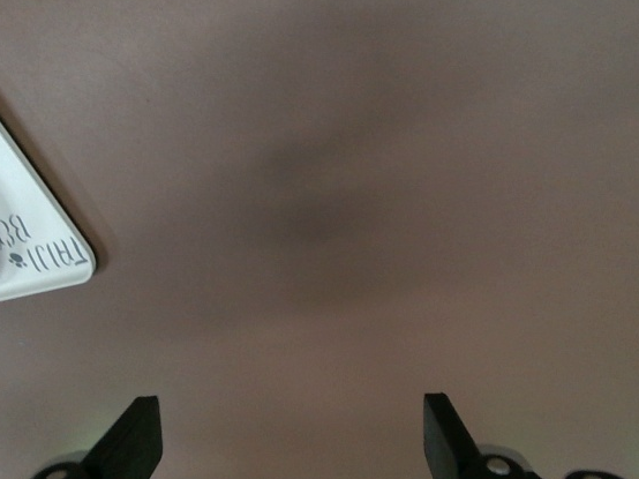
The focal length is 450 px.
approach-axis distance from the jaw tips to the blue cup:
not found
